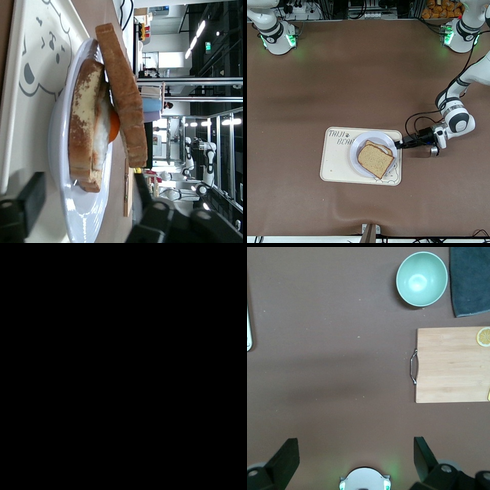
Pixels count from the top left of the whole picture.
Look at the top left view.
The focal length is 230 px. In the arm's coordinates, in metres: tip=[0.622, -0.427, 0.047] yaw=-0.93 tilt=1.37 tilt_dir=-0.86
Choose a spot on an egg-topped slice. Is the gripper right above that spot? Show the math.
Egg-topped slice: at (86, 119)
Where the gripper would land: (68, 189)
Error right in the image ~ 0.010 m
Error up in the image ~ 0.051 m
Image right, in the arm's axes = (cos(yaw), sin(yaw)) = (cos(-0.93), sin(-0.93)) = (0.598, -0.802)
Image up, in the arm's axes = (-sin(yaw), cos(yaw)) = (0.802, 0.598)
Move = error right * image right + error up * image up = 0.010 * (0.598, -0.802) + 0.051 * (0.802, 0.598) = (0.047, 0.022) m
Goal = tip + move = (0.622, -0.427) + (0.047, 0.022) = (0.669, -0.405) m
Length of the move = sqrt(0.047**2 + 0.022**2) = 0.052 m
Lined up (within 0.02 m)? 0.052 >= 0.02, so no
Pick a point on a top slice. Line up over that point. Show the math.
Top slice: at (121, 107)
Where the gripper would land: (68, 189)
Error right in the image ~ 0.019 m
Error up in the image ~ 0.059 m
Image right, in the arm's axes = (cos(yaw), sin(yaw)) = (cos(-0.93), sin(-0.93)) = (0.598, -0.802)
Image up, in the arm's axes = (-sin(yaw), cos(yaw)) = (0.802, 0.598)
Move = error right * image right + error up * image up = 0.019 * (0.598, -0.802) + 0.059 * (0.802, 0.598) = (0.059, 0.020) m
Goal = tip + move = (0.622, -0.427) + (0.059, 0.020) = (0.681, -0.407) m
Length of the move = sqrt(0.059**2 + 0.020**2) = 0.062 m
Already lined up (within 0.02 m)? 0.062 >= 0.02, so no
